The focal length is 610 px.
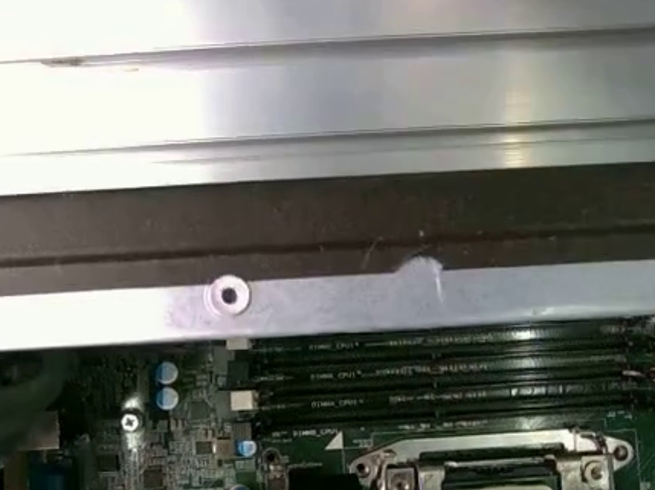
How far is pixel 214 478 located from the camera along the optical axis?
0.210 m

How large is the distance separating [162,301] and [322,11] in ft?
0.707

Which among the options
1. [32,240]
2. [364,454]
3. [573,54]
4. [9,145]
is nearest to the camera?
[32,240]

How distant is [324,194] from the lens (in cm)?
7.2

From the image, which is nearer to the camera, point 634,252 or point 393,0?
point 634,252

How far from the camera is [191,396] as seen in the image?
0.699 ft

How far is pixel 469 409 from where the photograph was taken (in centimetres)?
21.8

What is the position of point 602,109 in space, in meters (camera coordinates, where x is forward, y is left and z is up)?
(0.261, -0.114, 0.056)

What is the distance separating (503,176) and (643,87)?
22.6cm

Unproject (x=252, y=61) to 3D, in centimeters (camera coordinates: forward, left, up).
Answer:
(25.4, 3.2, 7.7)

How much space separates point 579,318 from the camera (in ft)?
0.248

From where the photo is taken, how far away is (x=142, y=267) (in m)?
0.071

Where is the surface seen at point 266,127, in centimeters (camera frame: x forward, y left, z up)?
(25.3, 2.6, 4.9)

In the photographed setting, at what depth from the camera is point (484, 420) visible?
21.9 cm

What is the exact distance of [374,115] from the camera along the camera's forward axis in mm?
256

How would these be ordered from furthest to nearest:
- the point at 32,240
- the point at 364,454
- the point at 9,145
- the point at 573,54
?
1. the point at 573,54
2. the point at 9,145
3. the point at 364,454
4. the point at 32,240

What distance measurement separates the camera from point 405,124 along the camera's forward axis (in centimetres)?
25.6

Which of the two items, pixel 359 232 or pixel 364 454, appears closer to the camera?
pixel 359 232

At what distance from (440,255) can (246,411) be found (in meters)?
0.149

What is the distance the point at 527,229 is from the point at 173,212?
4.2cm

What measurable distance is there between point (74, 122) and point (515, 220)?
21.9cm

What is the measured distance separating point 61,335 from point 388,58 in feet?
0.709

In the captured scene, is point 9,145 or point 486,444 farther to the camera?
point 9,145
